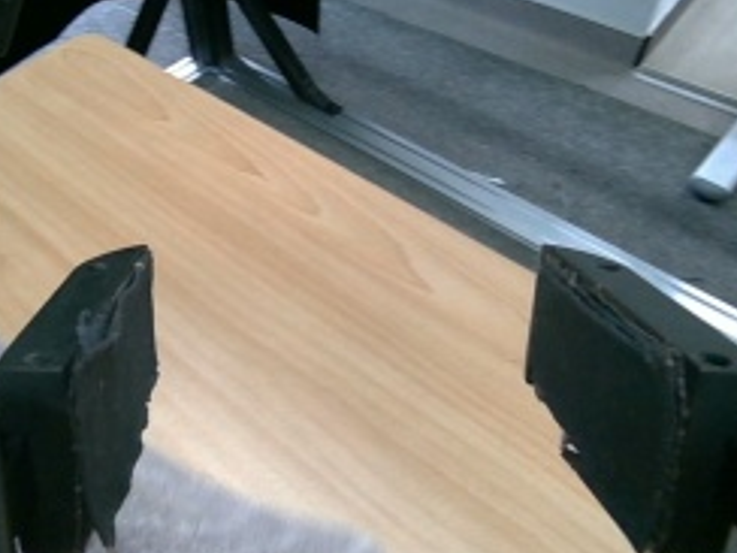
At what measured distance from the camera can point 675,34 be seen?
1606mm

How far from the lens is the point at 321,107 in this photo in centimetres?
140.4

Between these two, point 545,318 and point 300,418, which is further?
point 300,418

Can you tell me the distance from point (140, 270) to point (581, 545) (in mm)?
261

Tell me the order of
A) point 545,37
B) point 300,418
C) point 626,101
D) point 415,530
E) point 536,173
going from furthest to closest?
1. point 545,37
2. point 626,101
3. point 536,173
4. point 300,418
5. point 415,530

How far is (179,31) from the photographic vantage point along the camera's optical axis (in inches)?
60.55

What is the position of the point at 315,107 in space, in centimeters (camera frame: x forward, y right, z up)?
(141.2, -11.8, 36.8)

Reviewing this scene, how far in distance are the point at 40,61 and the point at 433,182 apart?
2.919ft

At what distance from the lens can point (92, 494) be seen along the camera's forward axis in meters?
0.072

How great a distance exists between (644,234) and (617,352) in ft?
4.131

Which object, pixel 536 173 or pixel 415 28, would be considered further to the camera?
pixel 415 28

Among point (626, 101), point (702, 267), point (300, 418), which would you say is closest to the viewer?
point (300, 418)

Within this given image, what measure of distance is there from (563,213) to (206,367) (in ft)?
3.449

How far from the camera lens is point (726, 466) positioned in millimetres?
75

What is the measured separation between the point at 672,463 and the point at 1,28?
0.595 ft

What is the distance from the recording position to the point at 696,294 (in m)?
1.167

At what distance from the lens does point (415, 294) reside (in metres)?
0.370

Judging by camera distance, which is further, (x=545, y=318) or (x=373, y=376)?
(x=373, y=376)

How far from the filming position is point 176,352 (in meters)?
0.341

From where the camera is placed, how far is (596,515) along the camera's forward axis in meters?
0.302

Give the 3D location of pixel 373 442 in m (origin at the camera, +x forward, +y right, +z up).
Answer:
(0.316, 0.001, -0.078)

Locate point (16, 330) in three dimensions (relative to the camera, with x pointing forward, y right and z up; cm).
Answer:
(34.3, -19.5, -3.0)

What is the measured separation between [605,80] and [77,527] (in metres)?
1.603
